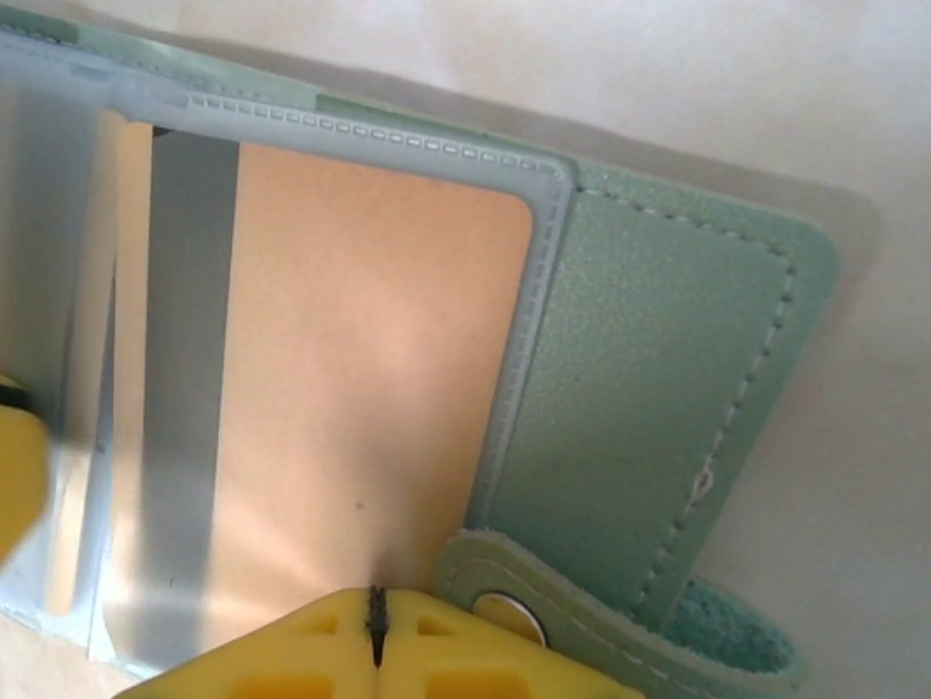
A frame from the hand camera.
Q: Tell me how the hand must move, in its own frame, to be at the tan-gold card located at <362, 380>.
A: Left: 0.3 centimeters / up: 3.2 centimeters / forward: 1.2 centimeters
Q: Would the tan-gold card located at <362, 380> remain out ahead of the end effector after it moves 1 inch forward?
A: No
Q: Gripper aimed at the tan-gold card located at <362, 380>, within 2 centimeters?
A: No
